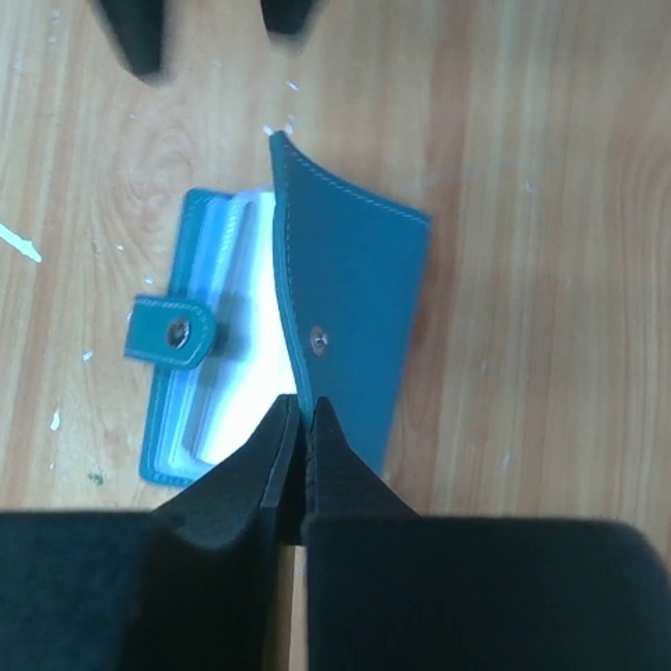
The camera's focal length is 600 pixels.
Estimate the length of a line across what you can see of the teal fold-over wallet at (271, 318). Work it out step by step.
Physical span: about 7.8 cm
Endpoints: (160, 296), (407, 345)
Span in pixels = sqrt((407 - 160)^2 + (345 - 296)^2) = 252 px
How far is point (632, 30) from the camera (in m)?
0.21
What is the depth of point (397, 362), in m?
0.19
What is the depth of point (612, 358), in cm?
20.4
